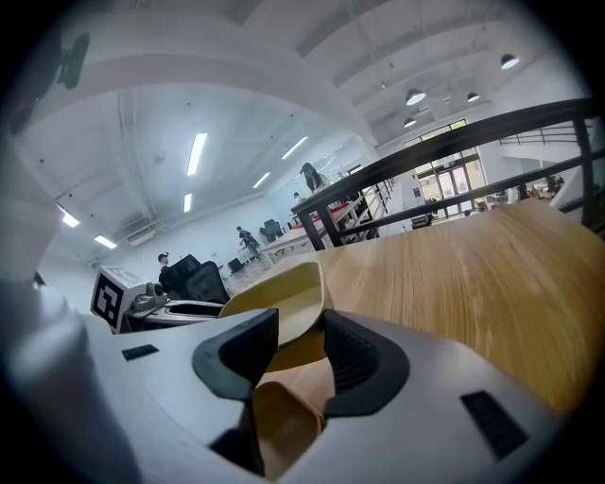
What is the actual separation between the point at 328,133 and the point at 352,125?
4.287ft

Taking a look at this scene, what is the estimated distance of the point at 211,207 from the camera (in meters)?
5.04

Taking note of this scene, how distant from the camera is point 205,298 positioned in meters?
0.92

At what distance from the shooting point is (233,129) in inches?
110.79

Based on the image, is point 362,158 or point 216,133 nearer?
point 216,133

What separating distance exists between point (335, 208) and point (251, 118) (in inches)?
131.11

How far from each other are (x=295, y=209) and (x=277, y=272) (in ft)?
1.22

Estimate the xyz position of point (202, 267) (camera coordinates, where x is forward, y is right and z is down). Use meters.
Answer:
(0.963, -0.766, 0.212)

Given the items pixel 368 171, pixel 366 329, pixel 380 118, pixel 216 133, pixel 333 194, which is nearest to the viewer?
pixel 366 329

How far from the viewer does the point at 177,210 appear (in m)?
4.10

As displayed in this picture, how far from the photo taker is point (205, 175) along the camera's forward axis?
3767 mm

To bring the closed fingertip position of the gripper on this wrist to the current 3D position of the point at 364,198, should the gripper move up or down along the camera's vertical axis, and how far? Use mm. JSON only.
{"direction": "up", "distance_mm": 606}

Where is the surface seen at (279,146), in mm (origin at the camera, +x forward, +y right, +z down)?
(4615, -819, -3371)

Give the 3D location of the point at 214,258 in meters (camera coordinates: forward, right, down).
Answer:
(4.771, -3.249, 0.699)

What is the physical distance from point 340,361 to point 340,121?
3.43 metres

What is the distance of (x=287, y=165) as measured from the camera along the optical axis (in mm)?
5367

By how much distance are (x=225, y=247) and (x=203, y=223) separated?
1.24 metres

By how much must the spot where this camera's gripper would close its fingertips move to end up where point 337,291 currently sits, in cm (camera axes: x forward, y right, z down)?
(24.9, 9.9, 8.3)

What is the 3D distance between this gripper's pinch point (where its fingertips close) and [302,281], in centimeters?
6.0

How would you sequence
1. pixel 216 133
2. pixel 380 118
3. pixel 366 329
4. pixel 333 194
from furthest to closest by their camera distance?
1. pixel 380 118
2. pixel 216 133
3. pixel 333 194
4. pixel 366 329

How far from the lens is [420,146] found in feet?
1.14

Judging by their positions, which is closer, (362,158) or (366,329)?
(366,329)

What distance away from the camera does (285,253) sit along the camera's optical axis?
175.58 inches

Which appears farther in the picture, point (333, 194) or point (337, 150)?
point (337, 150)

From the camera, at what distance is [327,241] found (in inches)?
44.45

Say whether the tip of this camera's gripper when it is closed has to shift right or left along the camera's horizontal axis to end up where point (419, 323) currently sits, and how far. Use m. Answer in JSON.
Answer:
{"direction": "right", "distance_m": 0.191}

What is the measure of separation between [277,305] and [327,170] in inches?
214.59
